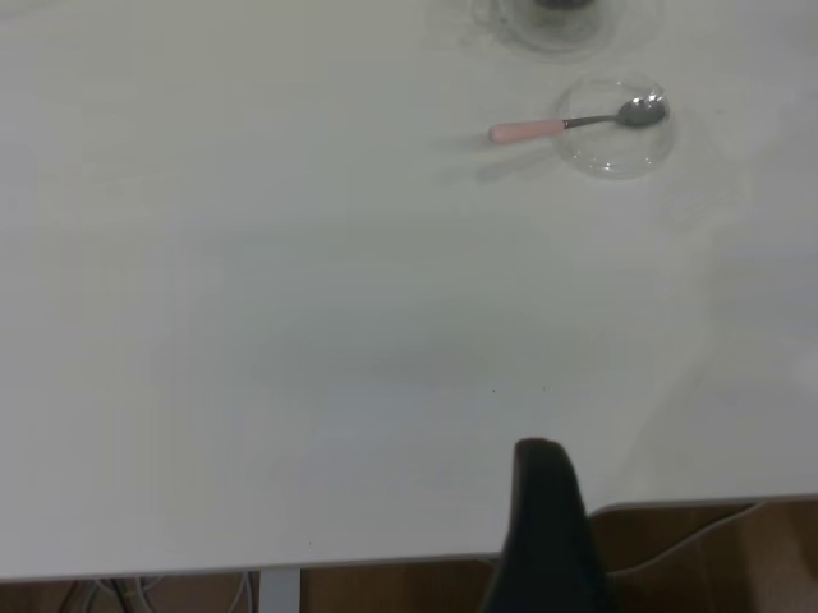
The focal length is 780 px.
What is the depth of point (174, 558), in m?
0.45
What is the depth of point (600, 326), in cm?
50.9
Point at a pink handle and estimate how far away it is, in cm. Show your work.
Position in the image: (506, 133)
Endpoints: (490, 136), (563, 125)
Size in the image = sqrt((563 - 490)**2 + (136 - 125)**2) = 74 px
Actual size ~ 5.5 cm
Depth = focal length * actual size / size in the image = 780 * 5.5 / 74 = 58.0 cm
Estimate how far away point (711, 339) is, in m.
0.50
